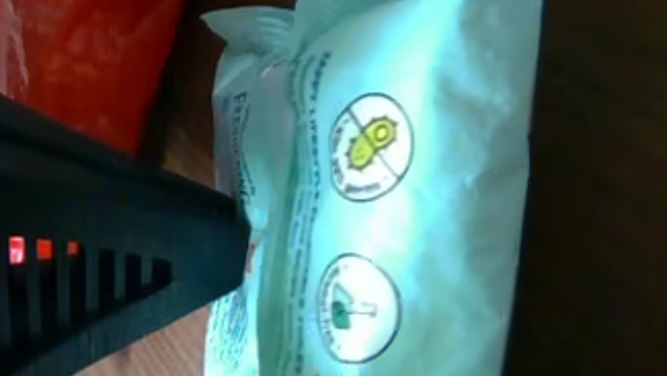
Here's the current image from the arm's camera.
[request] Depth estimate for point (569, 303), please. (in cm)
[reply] 9.8 centimetres.
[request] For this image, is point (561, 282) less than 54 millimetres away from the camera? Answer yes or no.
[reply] No.
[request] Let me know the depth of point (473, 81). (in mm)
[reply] 81 millimetres.
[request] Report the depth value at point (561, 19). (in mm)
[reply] 101 millimetres.
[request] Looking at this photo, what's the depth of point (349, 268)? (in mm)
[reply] 87 millimetres.
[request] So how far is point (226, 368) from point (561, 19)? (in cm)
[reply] 7.9 centimetres.
